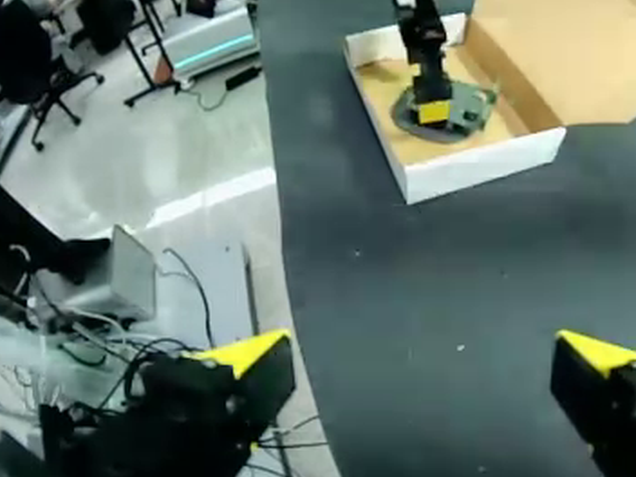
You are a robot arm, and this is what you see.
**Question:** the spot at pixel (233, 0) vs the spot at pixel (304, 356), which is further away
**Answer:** Between the spot at pixel (233, 0) and the spot at pixel (304, 356), the more distant from the lens is the spot at pixel (233, 0).

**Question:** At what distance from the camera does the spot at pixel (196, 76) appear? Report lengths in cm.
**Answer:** The estimated depth of the spot at pixel (196, 76) from the camera is 179.5cm.

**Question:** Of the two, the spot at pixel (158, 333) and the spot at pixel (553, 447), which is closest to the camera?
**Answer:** Between the spot at pixel (158, 333) and the spot at pixel (553, 447), the lens is nearest to the spot at pixel (553, 447).

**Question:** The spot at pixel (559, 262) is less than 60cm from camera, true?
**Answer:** yes

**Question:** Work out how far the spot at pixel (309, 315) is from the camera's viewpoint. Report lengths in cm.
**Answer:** The spot at pixel (309, 315) lies at roughly 27.5cm from the camera.

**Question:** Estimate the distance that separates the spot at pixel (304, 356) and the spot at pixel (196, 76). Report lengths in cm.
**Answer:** Straight-line distance, the spot at pixel (304, 356) to the spot at pixel (196, 76): 189.3cm.

